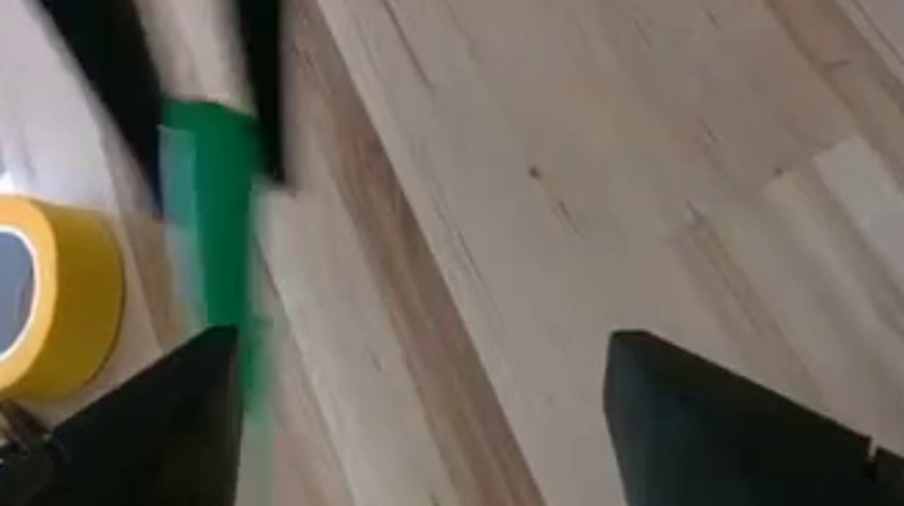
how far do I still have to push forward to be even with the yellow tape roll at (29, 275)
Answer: Estimated 14.3 cm.
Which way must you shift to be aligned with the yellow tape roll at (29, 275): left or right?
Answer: I'd say left.
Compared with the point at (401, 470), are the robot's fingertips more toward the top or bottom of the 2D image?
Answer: The robot's fingertips are closer to the top edge than the point at (401, 470).
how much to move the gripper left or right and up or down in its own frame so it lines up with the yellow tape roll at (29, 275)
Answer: Move the gripper 10.3 cm left and 4.4 cm down.
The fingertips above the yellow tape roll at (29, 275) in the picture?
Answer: No.
